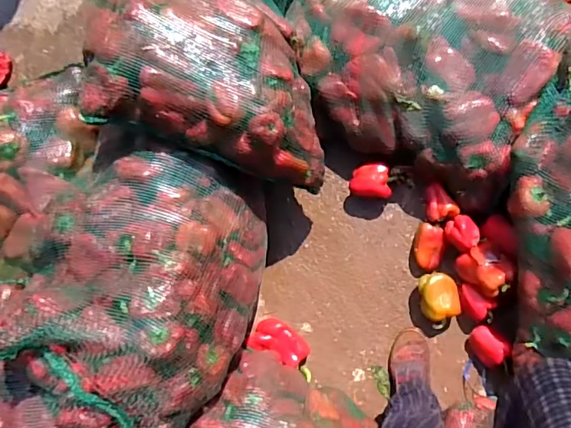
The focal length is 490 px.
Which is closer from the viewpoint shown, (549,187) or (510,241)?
(549,187)

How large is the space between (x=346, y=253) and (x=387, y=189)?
0.19 meters

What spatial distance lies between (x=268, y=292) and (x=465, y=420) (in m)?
0.53

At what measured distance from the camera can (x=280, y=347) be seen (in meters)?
1.16

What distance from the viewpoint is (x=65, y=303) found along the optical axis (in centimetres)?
88.3

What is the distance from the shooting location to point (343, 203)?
119.9cm

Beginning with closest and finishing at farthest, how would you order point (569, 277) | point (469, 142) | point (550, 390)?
point (550, 390)
point (569, 277)
point (469, 142)

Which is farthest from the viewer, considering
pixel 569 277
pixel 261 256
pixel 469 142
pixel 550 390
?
pixel 261 256

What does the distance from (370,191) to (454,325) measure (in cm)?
37.0

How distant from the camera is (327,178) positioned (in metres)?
1.22

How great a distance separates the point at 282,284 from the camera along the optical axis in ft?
4.01

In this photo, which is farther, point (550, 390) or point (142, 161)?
point (142, 161)

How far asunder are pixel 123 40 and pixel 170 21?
9.0 cm

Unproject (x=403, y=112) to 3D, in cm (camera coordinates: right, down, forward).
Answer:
(25.3, -21.6, 102.1)

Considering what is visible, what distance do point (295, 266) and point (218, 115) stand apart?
47.9 cm

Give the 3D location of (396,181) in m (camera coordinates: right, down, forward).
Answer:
(0.269, -0.079, 1.157)

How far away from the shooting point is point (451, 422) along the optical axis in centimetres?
102.7

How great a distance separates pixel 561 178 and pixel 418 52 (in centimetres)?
37.9

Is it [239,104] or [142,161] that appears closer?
[239,104]

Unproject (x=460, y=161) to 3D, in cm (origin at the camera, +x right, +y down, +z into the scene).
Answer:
(36.6, -11.0, 99.2)

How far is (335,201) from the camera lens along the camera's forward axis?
121.4 centimetres

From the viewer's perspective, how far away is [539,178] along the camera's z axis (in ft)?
2.95

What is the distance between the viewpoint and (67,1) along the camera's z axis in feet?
4.58
